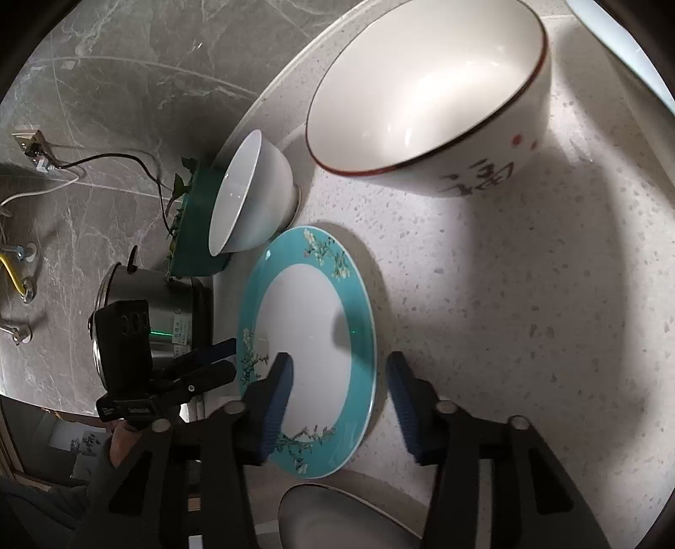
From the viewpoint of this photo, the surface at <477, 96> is 3.6in away.
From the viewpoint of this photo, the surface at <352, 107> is 4.4in away.
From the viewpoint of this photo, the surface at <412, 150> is 4.8in away.
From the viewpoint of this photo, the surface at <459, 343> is 3.9in away.
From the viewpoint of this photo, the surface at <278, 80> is 7.2in away.
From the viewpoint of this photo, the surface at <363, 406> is 4.9in away.
